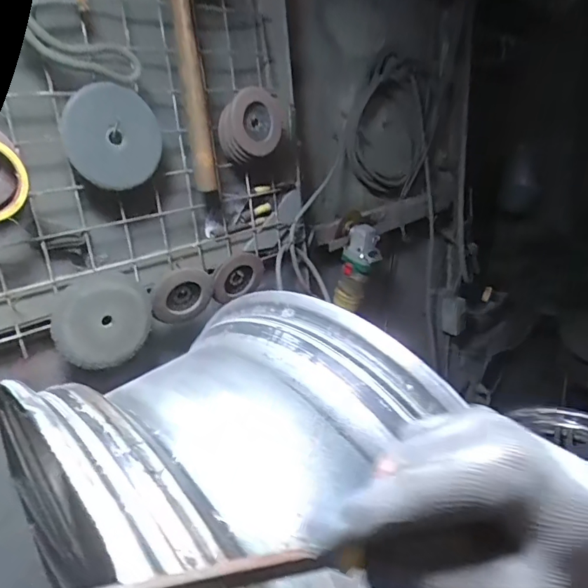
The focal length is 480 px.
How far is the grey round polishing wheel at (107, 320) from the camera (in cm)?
65.1
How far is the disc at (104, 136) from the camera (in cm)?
61.3
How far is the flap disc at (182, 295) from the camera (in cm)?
72.1
